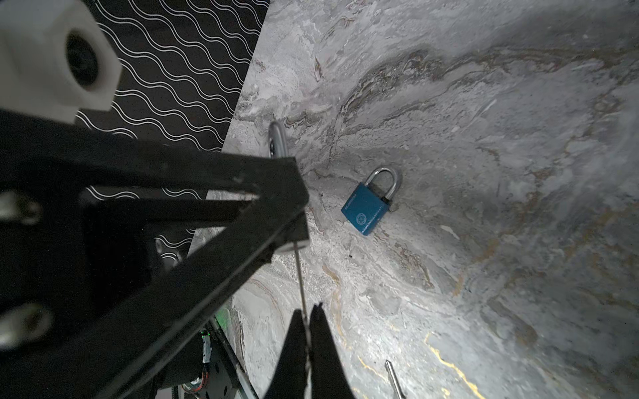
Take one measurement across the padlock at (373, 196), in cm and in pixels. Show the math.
Actual size: about 3.6 cm
Endpoints: (357, 186), (388, 207)
Apparent size = sqrt((388 - 357)^2 + (207 - 186)^2) = 37 px
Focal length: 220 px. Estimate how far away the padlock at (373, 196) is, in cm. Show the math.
Depth = focal length * actual size / apparent size = 220 * 3.6 / 37 = 21.4 cm
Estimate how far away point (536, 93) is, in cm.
15.2
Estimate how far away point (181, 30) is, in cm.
51.6
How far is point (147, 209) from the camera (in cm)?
9.3
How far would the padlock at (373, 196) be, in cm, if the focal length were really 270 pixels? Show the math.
Depth = focal length * actual size / apparent size = 270 * 3.6 / 37 = 26.3 cm
